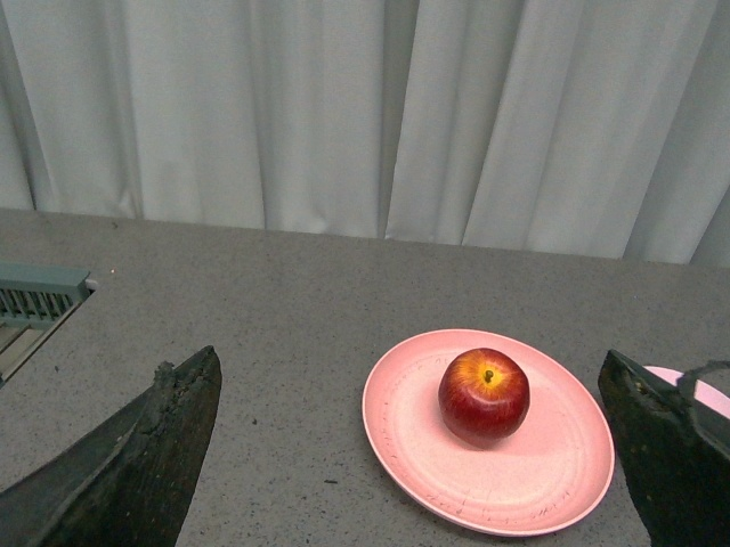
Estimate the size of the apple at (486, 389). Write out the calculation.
Actual size: about 8.3 cm
Edges: (462, 439), (504, 355)
Apparent size = sqrt((504 - 462)^2 + (439 - 355)^2) = 94 px
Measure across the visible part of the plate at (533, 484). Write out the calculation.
Actual size: about 22.2 cm
Edges: (370, 373), (605, 491)
Apparent size = sqrt((605 - 370)^2 + (491 - 373)^2) = 263 px
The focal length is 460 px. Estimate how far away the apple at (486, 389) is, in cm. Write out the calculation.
Distance = focal length * actual size / apparent size = 460 * 8.3 / 94 = 40.6 cm
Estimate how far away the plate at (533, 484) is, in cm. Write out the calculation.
Distance = focal length * actual size / apparent size = 460 * 22.2 / 263 = 38.8 cm
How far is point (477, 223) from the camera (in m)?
0.721
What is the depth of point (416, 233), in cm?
74.2
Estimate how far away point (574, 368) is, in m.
0.521
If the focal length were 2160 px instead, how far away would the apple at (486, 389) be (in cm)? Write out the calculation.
Distance = focal length * actual size / apparent size = 2160 * 8.3 / 94 = 190.7 cm
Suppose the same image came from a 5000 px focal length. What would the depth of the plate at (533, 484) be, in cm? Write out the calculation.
Distance = focal length * actual size / apparent size = 5000 * 22.2 / 263 = 422.1 cm
